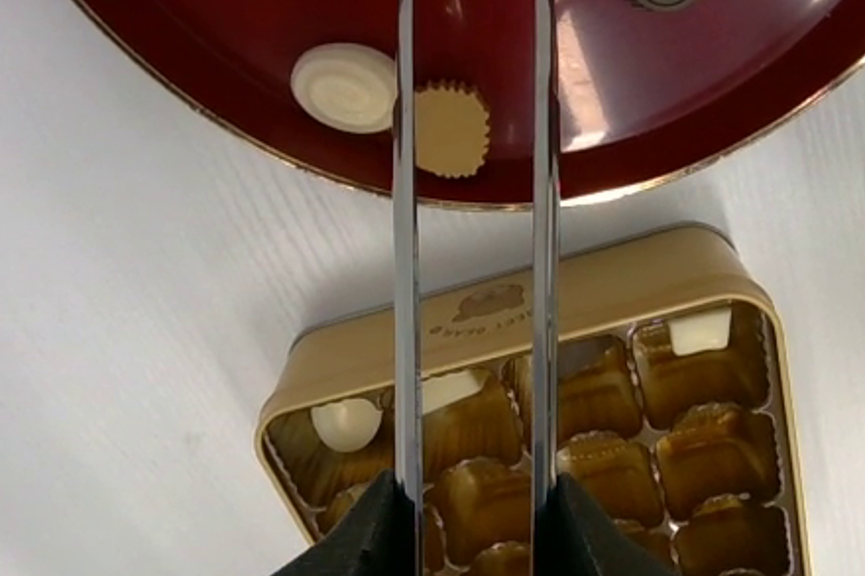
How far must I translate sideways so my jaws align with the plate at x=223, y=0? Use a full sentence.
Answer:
Centering the tool tip on the plate at x=223, y=0 calls for a sideways translation of 3.1 inches to the left.
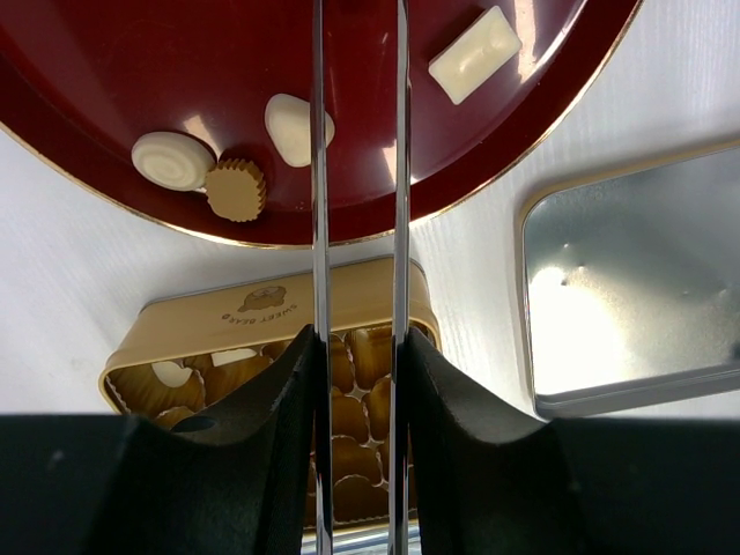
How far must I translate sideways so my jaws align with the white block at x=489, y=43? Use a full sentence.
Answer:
Centering the tool tip on the white block at x=489, y=43 calls for a sideways translation of 2.1 inches to the right.
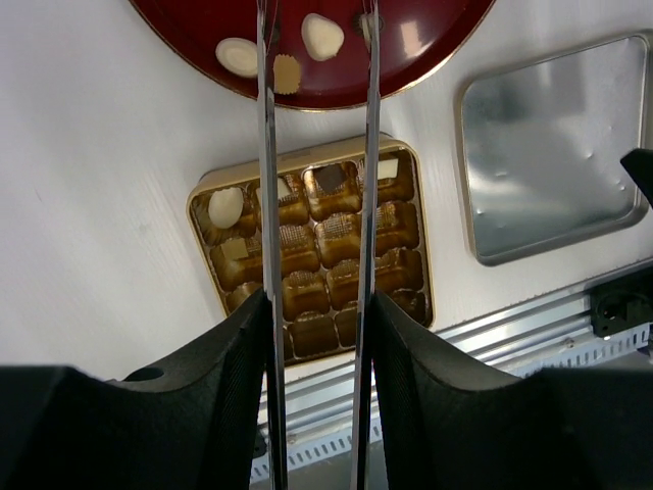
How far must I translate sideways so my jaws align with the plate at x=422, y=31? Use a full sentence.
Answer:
Centering the tool tip on the plate at x=422, y=31 calls for a sideways translation of 3.2 inches to the right.
